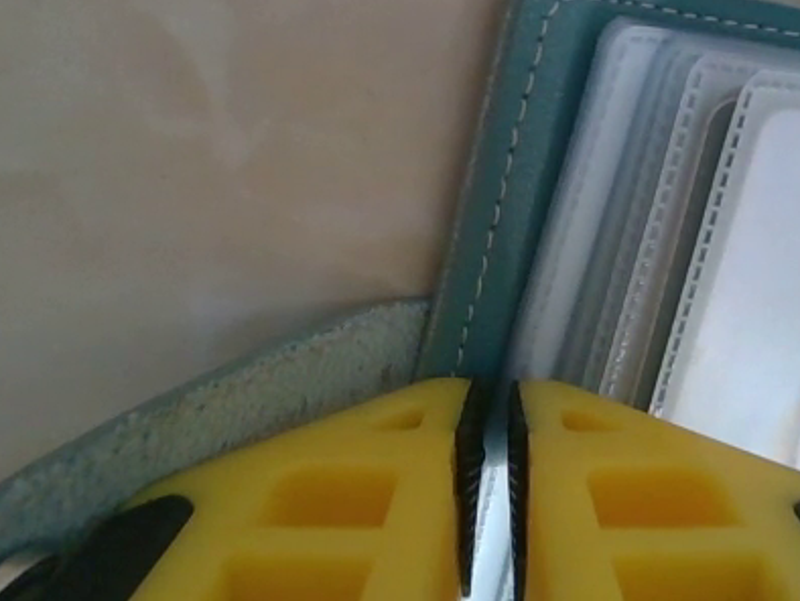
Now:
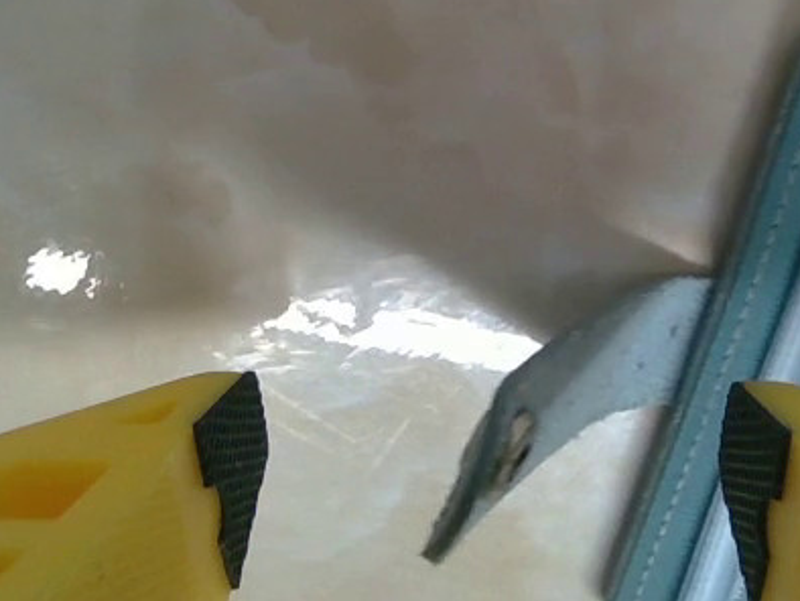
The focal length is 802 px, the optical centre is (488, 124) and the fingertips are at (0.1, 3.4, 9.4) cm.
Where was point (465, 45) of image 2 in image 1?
[2, 29]
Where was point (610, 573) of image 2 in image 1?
out of view
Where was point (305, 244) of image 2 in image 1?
out of view
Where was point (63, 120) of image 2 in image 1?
out of view
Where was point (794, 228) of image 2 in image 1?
[517, 230]
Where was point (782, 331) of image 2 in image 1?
[513, 355]
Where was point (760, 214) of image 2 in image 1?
[473, 214]
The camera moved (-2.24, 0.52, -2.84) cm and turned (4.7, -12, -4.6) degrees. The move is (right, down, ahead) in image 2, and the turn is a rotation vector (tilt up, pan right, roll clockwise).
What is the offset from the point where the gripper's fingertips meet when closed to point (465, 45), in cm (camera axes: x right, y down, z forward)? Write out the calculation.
Same point in image 1: (2, 29)
Lens distortion: small
With the camera's turn undone = (2, 29) rotated by (-4.7, 12, 4.6) degrees = (216, 73)
Shift in x = 216 - 465 = -249 px
Pixels from centre = 216 - 488 = -272 px
Depth = (focal length × move right - pixels from centre × move ahead) / shift = (802 × (-2.24) - (-272) × (-2.84)) / (-249) = (-1796.48 - 772.48) / (-249) = -2568.96 / (-249) = 10.3 cm
Right of the camera = (x - centre x) × depth / focal length = (465 - 488) × 10.3 / 802 = -0.3 cm
Down from the camera = (y - centre y) × depth / focal length = (45 - 124) × 10.3 / 802 = -1.0 cm
Offset = (right, down, depth) - fingertips = (-0.3, -1.0, 10.3) - (0.1, 3.4, 9.4) = (-0.4, -4.4, 0.9) cm
If I closed now, would that point be between the fingertips? no
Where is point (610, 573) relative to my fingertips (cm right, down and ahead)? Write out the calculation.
Same point in image 1: out of view, so can't triangulate
Depth ≈ 13.2 cm
Right of the camera = (x - centre x) × depth / focal length = (610 - 488) × 13.2 / 802 = 2.0 cm
Down from the camera = (y - centre y) × depth / focal length = (573 - 124) × 13.2 / 802 = 7.4 cm
Offset = (right, down, depth) - fingertips = (2.0, 7.4, 13.2) - (0.1, 3.4, 9.4) = (1.9, 4.0, 3.8) cm
If I closed now, would that point be between the fingertips? no
